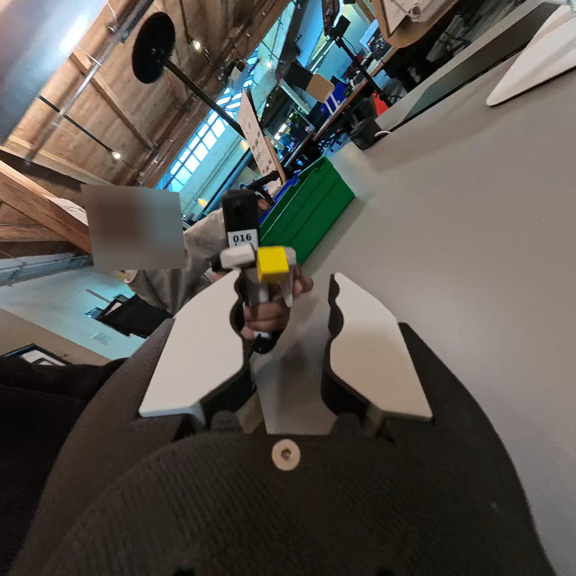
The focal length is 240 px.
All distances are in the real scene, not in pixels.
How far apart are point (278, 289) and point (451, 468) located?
0.23m

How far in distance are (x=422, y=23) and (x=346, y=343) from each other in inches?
15.04

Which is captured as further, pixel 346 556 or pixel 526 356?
pixel 526 356

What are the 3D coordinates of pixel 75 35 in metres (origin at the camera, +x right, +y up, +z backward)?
(-1.480, 1.760, -1.685)

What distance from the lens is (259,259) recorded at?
17.5cm

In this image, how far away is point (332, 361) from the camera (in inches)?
3.02

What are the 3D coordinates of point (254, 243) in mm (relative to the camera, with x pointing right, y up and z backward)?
(-46, 60, -327)

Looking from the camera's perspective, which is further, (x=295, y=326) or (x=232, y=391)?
(x=295, y=326)

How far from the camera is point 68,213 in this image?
1.61 metres

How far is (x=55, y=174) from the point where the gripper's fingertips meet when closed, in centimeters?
538.8

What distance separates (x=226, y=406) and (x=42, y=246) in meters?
6.55

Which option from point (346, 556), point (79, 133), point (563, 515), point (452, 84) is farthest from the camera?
point (79, 133)

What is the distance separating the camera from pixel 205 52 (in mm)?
4915

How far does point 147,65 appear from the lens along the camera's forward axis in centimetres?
158.2

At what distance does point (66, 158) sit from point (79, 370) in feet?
17.07

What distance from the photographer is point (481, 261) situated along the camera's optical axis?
0.19 metres

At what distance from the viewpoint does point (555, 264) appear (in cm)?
14.5

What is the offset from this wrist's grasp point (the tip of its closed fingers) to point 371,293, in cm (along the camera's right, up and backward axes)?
(9.3, -1.3, -12.3)

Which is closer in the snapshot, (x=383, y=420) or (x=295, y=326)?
(x=383, y=420)

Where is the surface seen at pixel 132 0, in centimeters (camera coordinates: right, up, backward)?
(-188.2, 348.3, -292.4)

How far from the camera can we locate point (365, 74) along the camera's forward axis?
159.2 centimetres

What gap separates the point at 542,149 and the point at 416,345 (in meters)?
0.24

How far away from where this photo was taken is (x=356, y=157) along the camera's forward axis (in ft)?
2.29

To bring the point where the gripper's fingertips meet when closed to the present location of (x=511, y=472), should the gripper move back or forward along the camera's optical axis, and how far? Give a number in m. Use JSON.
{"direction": "back", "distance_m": 0.094}

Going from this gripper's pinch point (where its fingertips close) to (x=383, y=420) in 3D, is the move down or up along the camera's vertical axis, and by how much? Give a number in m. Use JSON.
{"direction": "down", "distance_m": 0.041}

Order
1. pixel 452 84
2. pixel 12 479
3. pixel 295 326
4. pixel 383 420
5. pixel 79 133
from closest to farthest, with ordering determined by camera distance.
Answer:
pixel 383 420 < pixel 12 479 < pixel 295 326 < pixel 452 84 < pixel 79 133

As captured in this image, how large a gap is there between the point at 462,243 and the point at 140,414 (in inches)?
9.86
